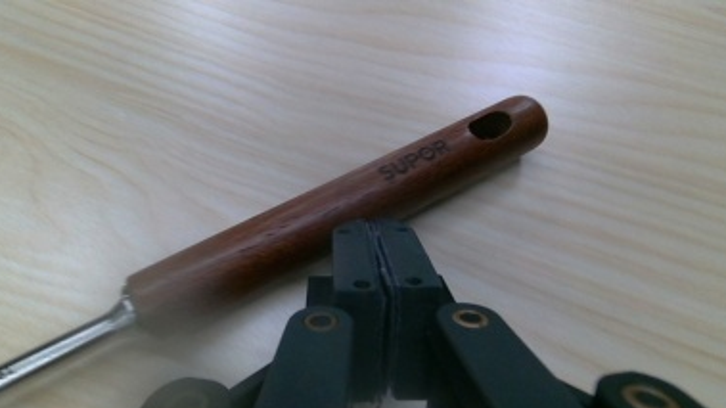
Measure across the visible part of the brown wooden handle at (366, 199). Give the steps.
Actual size ≈ 12.1 cm
Edge pixels: (136, 309), (545, 115)
Size in the image = √((545 - 136)² + (309 - 115)²) = 453 px
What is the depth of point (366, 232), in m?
0.090
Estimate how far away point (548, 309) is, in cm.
11.1
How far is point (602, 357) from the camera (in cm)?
10.6
